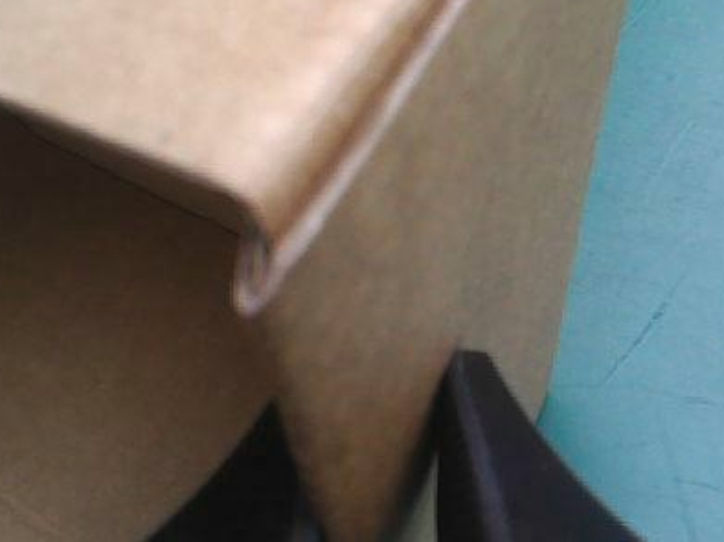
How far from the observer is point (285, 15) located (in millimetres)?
67

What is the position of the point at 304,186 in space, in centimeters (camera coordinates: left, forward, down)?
(0.4, 6.3, -0.6)

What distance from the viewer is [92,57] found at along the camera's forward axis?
0.066m

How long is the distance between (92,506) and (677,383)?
6.14 inches

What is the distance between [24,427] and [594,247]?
168 millimetres

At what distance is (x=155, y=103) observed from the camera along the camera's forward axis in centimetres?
6.3

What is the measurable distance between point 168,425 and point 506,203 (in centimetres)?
15.6

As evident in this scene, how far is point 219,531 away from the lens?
79 mm

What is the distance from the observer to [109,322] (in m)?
0.257

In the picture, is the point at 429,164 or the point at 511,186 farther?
the point at 511,186

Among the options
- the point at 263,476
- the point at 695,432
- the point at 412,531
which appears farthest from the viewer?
the point at 695,432

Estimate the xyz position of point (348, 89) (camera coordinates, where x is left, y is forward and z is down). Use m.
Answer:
(0.001, 0.065, -0.013)

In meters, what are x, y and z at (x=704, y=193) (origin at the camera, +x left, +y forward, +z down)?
(-0.101, 0.267, -0.023)

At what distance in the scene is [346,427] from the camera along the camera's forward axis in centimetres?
8.4

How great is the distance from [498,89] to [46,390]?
0.199 meters

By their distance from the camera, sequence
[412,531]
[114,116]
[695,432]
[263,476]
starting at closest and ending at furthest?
[114,116]
[263,476]
[412,531]
[695,432]

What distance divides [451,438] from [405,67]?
0.047m

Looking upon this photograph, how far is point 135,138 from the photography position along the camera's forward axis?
2.42 inches

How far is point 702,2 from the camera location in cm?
29.6

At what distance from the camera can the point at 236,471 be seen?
0.090 m

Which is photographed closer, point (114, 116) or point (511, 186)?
point (114, 116)

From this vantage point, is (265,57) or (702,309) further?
(702,309)

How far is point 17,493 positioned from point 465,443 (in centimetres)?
19.0
